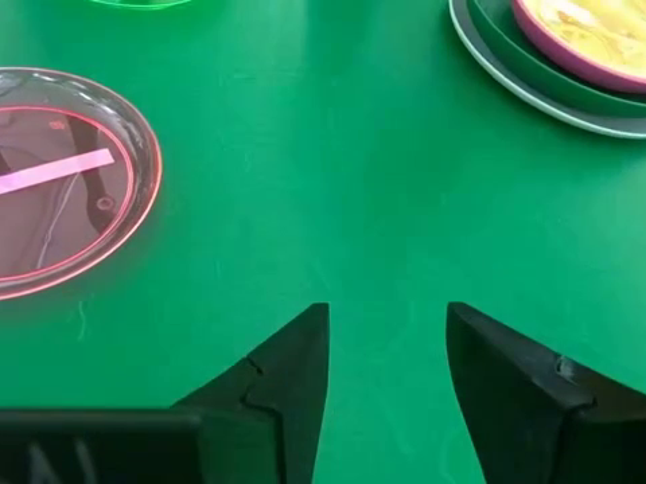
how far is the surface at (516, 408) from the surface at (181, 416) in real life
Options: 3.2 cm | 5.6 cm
5.6 cm
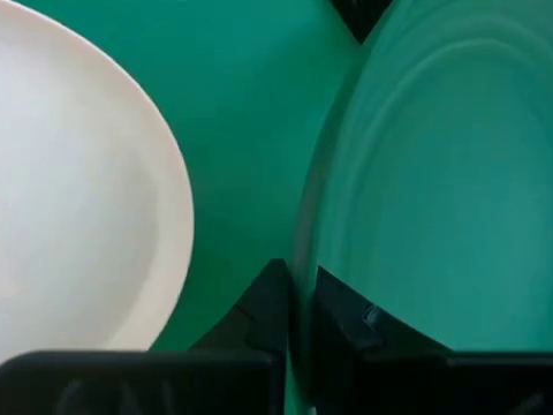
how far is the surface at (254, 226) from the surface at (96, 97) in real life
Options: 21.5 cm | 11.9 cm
11.9 cm
